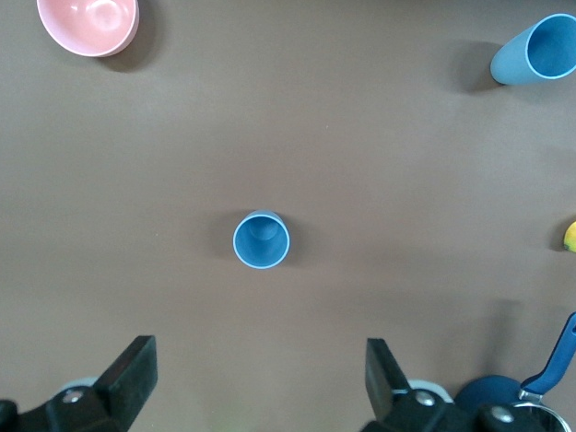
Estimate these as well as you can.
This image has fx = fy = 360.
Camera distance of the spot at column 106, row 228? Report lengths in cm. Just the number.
60.4

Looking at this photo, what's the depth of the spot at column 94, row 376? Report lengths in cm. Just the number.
65.8

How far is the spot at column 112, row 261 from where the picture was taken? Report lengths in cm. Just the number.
61.5

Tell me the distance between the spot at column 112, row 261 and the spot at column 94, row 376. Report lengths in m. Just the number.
0.232

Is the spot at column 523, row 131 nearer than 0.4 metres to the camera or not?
Nope.

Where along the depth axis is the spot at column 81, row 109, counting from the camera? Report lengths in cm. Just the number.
56.7

